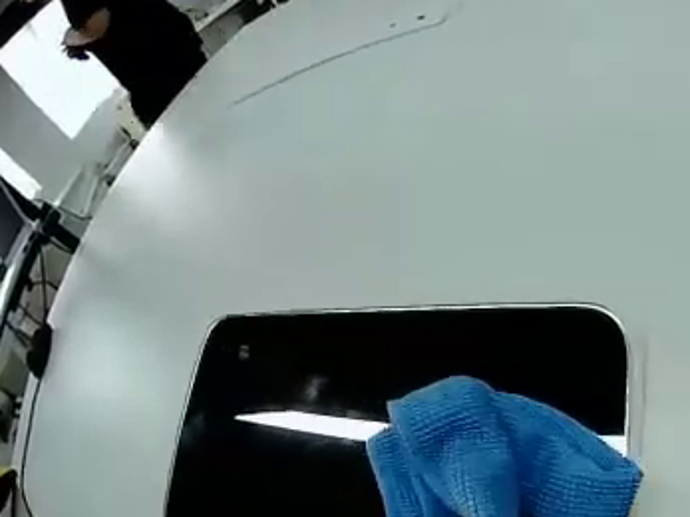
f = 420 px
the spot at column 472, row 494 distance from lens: 9 cm
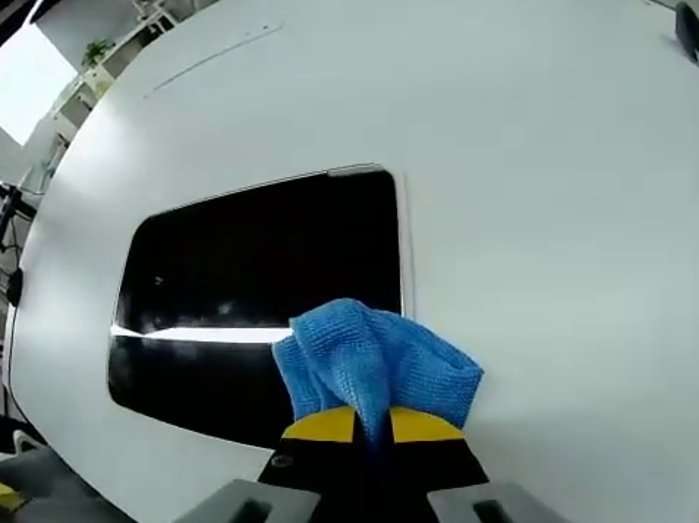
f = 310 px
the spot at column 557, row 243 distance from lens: 14 cm
